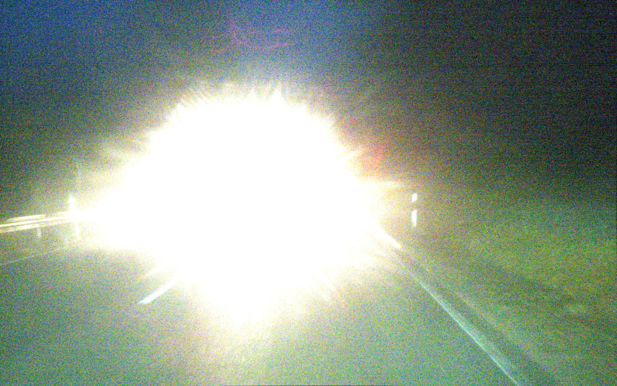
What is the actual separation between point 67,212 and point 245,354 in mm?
20956

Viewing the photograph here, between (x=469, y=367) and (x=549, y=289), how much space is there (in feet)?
20.3

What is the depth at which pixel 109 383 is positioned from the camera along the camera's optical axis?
783cm

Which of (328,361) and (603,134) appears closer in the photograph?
(328,361)

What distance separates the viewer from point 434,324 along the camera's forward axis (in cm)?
1121

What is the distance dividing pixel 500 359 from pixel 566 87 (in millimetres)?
19611

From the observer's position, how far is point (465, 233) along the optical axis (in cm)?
2485

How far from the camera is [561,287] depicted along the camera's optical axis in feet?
47.4

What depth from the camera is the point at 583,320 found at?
36.0 feet

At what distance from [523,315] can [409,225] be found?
58.0 ft

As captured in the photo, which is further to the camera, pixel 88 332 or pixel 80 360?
pixel 88 332

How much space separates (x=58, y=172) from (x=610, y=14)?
49.2 feet

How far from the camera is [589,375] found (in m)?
7.72

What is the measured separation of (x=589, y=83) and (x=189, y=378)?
21.5 meters

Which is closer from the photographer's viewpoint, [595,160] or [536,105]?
[595,160]

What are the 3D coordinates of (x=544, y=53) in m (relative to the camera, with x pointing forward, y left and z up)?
(28.16, -6.08, 3.43)

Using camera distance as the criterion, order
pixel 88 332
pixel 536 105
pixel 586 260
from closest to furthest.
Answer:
pixel 88 332 < pixel 586 260 < pixel 536 105

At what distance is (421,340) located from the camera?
1023 centimetres

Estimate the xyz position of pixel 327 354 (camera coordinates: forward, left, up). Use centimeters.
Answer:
(916, -18, -136)

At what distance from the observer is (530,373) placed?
8527 mm

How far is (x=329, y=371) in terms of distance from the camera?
27.9ft

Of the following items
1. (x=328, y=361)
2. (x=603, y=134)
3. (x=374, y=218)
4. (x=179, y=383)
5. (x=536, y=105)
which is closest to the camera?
(x=179, y=383)

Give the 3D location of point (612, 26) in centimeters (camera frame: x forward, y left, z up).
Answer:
(2262, -628, 331)
